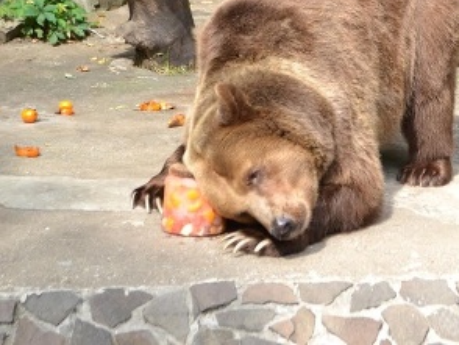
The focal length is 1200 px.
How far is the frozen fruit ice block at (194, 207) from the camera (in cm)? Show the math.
Endpoints: (180, 167), (180, 236)
Actual span ≈ 27.2 cm
Span in pixels = 236 − 167 = 69 px
Distance = focal length × actual span / span in pixels = 1200 × 27.2 / 69 = 473.0 cm
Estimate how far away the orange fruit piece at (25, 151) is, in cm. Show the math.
Endpoints: (14, 151), (40, 152)
Actual span ≈ 12.9 cm
Span in pixels = √((40 − 14)² + (152 − 151)²) = 26 px
Distance = focal length × actual span / span in pixels = 1200 × 12.9 / 26 = 595.4 cm
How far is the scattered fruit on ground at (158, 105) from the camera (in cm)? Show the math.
Endpoints: (136, 106), (174, 106)
Actual span ≈ 22.0 cm
Span in pixels = 174 − 136 = 38 px
Distance = focal length × actual span / span in pixels = 1200 × 22.0 / 38 = 694.7 cm
